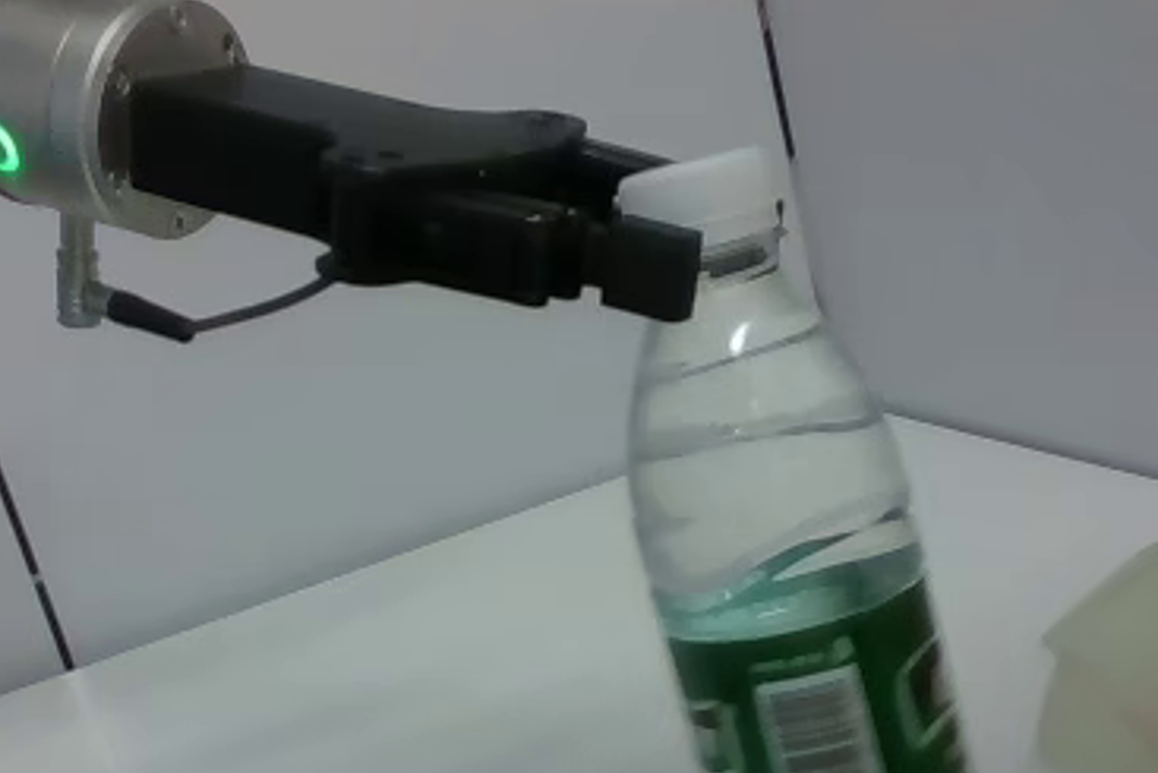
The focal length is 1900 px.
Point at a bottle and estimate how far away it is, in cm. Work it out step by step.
Location: (768, 474)
Edges: (662, 618), (924, 560)
Apparent span = √((924 - 662)² + (618 - 560)²) = 268 px
Actual span ≈ 6.1 cm
Depth = focal length · actual span / apparent span = 1900 · 6.1 / 268 = 43.2 cm
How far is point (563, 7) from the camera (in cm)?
86.7
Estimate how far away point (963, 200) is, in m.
0.807
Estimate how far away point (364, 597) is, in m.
0.843
